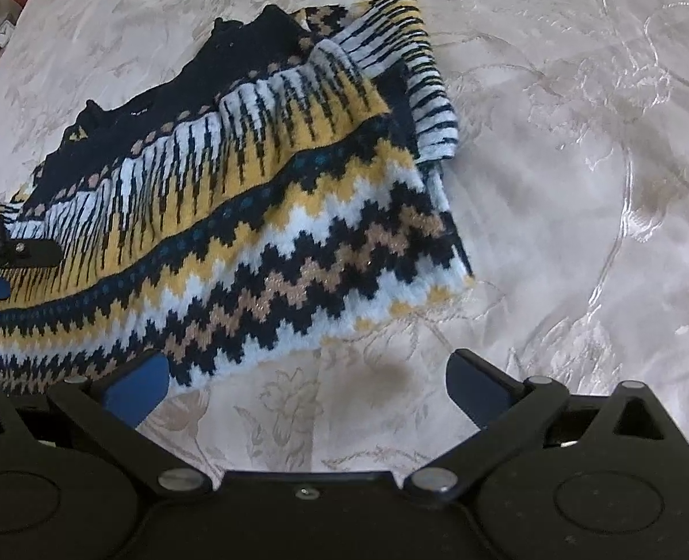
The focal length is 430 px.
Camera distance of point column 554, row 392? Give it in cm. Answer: 8.6 centimeters
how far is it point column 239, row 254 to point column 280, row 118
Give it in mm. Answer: 82 millimeters
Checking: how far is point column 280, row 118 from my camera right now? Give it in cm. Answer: 22.8 centimeters
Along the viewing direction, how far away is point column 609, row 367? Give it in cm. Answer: 14.3 centimeters
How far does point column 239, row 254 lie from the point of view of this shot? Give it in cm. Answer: 21.4 centimeters
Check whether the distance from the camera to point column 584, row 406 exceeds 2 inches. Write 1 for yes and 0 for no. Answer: 1
